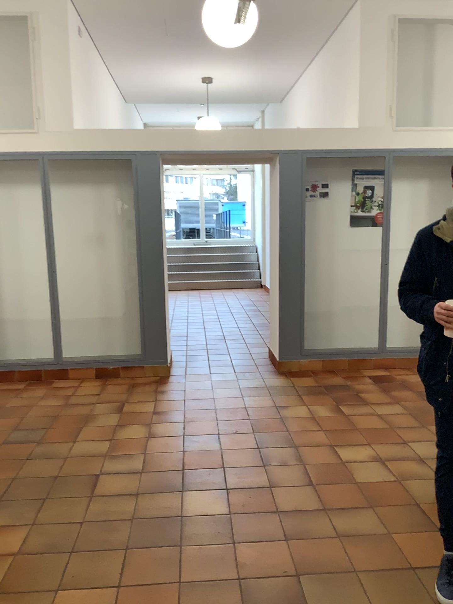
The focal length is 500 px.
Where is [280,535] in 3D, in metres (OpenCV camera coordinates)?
(0.27, 1.16, 2.41)

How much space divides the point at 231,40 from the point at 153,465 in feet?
9.21

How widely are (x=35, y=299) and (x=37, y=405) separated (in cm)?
122

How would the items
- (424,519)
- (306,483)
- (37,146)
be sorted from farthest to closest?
(37,146), (306,483), (424,519)

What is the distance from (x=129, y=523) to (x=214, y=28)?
3.03m

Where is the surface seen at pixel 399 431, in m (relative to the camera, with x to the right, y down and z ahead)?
(1.23, 0.97, 3.56)

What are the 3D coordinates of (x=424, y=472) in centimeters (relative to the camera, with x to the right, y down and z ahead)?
(119, 105, 299)

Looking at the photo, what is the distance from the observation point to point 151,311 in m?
4.96

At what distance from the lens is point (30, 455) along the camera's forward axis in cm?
330

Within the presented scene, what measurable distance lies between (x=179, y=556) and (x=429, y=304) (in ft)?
5.27

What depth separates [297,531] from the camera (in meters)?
2.45

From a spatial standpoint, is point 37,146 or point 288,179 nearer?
point 37,146

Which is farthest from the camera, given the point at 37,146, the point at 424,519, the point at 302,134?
the point at 302,134

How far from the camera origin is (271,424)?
375 centimetres

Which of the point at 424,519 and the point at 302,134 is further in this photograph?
the point at 302,134

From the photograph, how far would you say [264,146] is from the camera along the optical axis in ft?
15.8

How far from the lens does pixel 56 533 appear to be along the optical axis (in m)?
2.45

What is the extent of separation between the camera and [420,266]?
227 cm

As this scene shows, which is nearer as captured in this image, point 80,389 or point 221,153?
point 80,389

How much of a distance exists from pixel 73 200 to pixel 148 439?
2.52 meters

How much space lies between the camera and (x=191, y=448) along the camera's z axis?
338 cm

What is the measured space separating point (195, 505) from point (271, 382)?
213 cm

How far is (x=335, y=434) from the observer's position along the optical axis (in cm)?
355
